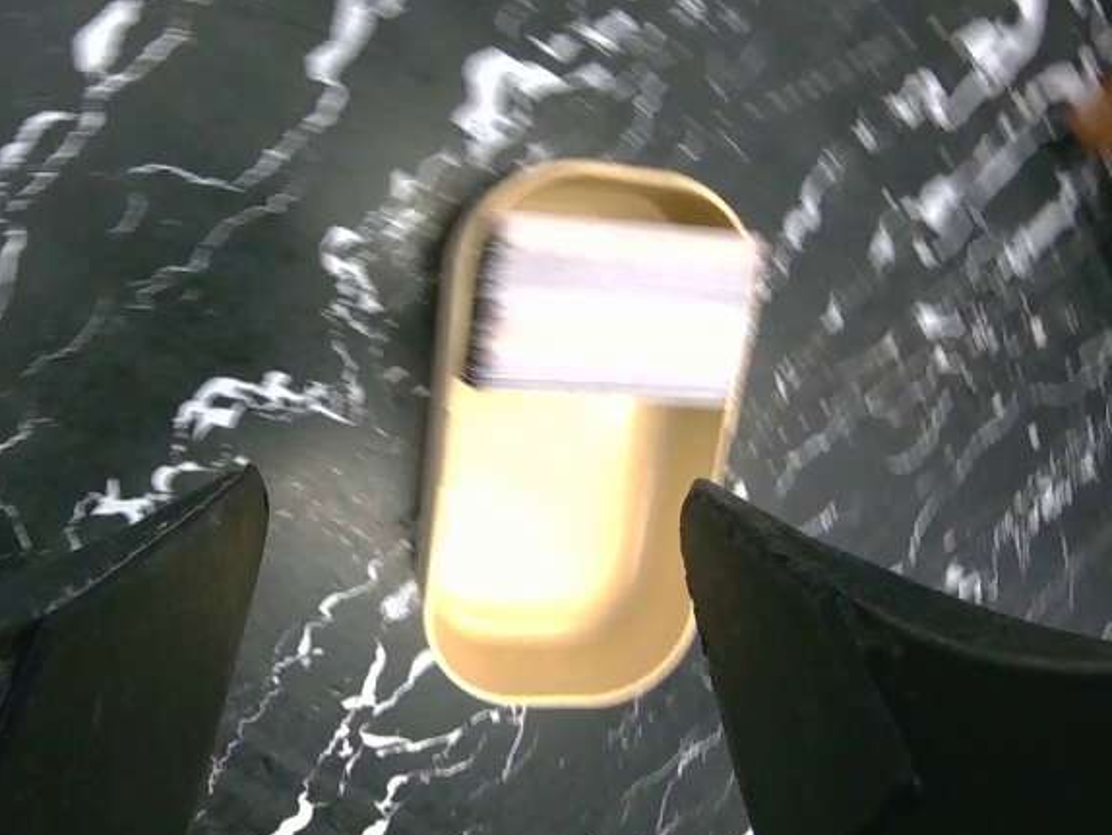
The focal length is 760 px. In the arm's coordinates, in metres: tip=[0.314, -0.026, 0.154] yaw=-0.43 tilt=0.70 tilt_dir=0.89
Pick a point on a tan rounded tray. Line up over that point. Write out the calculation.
Tan rounded tray: at (555, 493)
Going straight down, the gripper lands at: (399, 380)
Offset right in the image ≈ 0.060 m
Offset up in the image ≈ -0.046 m
Image right, in the arm's axes = (cos(yaw), sin(yaw)) = (cos(-0.43), sin(-0.43)) = (0.909, -0.417)
Image up, in the arm's axes = (-sin(yaw), cos(yaw)) = (0.417, 0.909)
Move = offset right * image right + offset up * image up = 0.060 * (0.909, -0.417) + (-0.046) * (0.417, 0.909) = (0.035, -0.067) m
New position = tip + move = (0.314, -0.026) + (0.035, -0.067) = (0.349, -0.093) m
Distance to move = sqrt(0.035^2 + (-0.067)^2) = 0.076 m
Lined up to begin with (within 0.02 m)? 0.076 >= 0.02, so no
